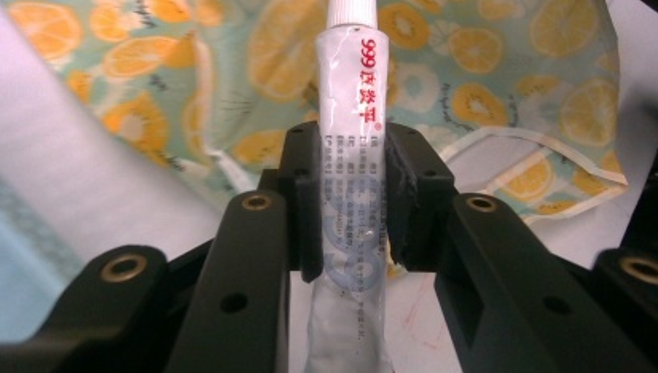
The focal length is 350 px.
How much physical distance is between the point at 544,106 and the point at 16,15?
1.252ft

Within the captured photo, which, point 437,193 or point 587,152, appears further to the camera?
point 587,152

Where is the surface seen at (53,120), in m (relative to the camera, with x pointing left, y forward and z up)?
(0.169, 0.209, 0.041)

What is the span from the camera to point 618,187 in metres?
0.254

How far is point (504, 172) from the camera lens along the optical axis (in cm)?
26.6

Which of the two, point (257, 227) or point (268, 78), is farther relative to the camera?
point (268, 78)

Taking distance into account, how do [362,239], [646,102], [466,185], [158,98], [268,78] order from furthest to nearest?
[646,102]
[466,185]
[158,98]
[268,78]
[362,239]

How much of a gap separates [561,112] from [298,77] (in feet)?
0.730

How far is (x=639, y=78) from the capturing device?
33.7 centimetres

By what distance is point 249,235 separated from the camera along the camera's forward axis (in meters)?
0.068

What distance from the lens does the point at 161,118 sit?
0.189 m

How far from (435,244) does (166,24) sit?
250mm

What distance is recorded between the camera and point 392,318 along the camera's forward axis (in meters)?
0.215

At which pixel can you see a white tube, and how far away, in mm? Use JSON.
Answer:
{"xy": [351, 153], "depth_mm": 90}

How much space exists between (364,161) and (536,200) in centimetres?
22.6

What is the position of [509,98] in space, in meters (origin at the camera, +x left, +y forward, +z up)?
(-0.149, 0.286, 0.073)

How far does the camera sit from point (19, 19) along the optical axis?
219 millimetres

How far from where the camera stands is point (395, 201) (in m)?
0.089
